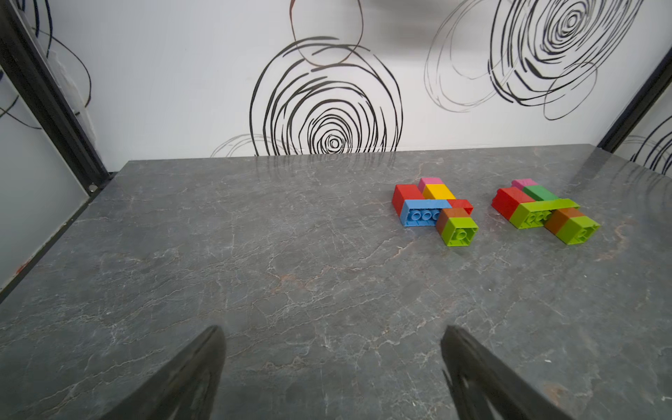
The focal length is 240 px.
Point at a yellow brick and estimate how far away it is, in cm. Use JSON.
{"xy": [437, 191], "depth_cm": 35.7}
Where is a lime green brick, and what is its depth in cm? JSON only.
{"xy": [579, 228], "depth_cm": 31.7}
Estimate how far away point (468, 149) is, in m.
0.564
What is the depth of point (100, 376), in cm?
18.4
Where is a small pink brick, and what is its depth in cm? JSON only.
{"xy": [519, 182], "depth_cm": 39.6}
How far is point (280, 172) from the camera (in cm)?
43.0
